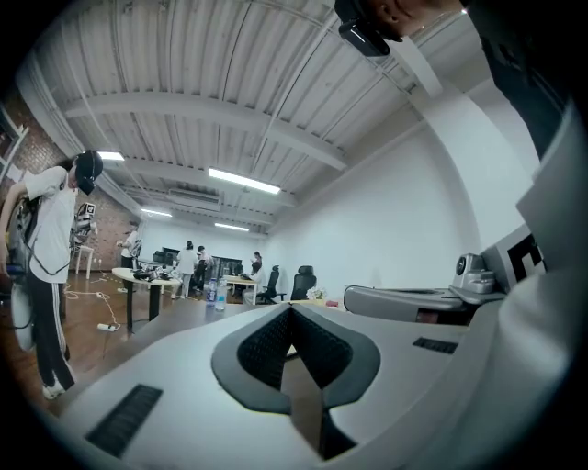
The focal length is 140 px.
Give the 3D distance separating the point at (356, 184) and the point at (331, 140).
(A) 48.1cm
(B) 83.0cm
B
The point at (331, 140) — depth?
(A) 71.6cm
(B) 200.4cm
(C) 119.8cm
B
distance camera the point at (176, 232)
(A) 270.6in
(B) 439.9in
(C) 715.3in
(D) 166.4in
D
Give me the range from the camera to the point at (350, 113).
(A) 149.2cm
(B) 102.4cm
A
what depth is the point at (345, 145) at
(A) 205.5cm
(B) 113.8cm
A
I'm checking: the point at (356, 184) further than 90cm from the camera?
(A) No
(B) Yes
B
